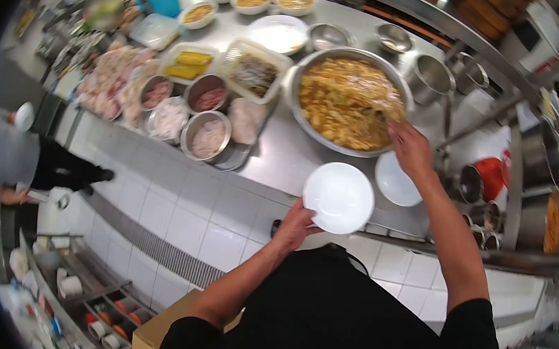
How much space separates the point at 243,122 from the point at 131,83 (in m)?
0.498

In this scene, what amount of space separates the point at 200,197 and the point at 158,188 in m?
0.412

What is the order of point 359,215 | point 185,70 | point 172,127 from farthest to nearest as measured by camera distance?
point 185,70 > point 172,127 > point 359,215

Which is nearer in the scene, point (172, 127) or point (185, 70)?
point (172, 127)

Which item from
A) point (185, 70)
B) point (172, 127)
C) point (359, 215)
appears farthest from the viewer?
point (185, 70)

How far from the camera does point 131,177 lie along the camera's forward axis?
1610mm

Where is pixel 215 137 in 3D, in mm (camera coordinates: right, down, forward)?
(-185, -105, 591)

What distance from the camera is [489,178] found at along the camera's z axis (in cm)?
48.9

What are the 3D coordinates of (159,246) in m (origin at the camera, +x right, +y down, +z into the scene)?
(-0.965, 0.566, 1.457)

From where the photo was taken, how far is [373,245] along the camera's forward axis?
1359mm

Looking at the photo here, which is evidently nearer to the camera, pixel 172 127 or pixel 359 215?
pixel 359 215

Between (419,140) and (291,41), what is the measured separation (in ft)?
1.847

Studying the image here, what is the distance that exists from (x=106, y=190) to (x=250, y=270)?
7.404 ft

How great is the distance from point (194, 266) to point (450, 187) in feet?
5.436

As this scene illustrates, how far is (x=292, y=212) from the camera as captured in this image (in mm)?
504

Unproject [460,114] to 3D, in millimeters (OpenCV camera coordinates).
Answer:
(708, -238, 603)

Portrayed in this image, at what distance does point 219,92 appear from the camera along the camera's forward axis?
637 mm

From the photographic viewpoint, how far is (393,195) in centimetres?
53.3

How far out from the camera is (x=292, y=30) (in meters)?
0.660

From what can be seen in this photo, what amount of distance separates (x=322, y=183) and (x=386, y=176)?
192 mm

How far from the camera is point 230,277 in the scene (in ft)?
1.340

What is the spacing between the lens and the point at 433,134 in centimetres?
61.2
